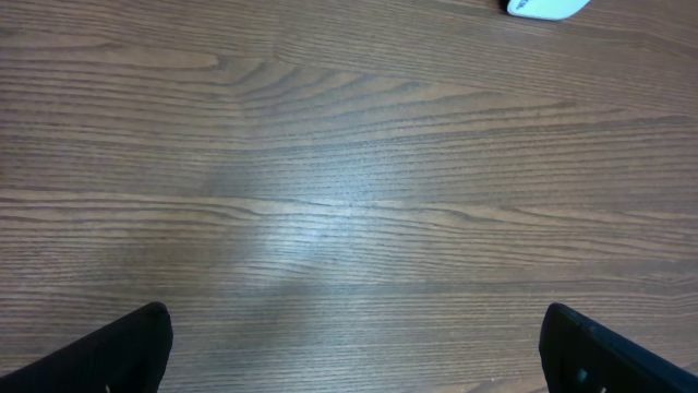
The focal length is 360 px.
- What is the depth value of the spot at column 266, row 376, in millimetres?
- 279 mm
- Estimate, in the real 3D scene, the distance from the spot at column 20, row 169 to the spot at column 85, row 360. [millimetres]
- 277 mm
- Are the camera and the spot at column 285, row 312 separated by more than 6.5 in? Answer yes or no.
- Yes
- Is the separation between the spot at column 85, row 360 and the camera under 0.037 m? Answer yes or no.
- No
